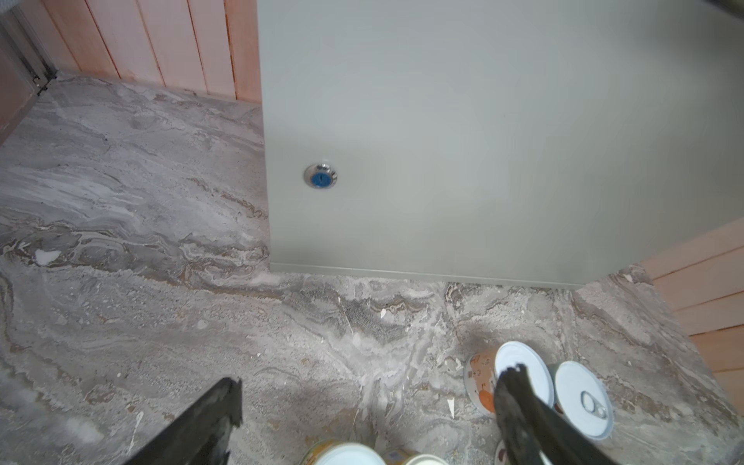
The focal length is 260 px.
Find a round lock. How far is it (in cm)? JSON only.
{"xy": [319, 173], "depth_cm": 20.5}
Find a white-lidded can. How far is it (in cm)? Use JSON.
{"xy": [582, 404], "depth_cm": 30.1}
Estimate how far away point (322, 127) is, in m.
0.18
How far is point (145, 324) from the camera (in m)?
0.28
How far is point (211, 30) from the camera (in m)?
0.42
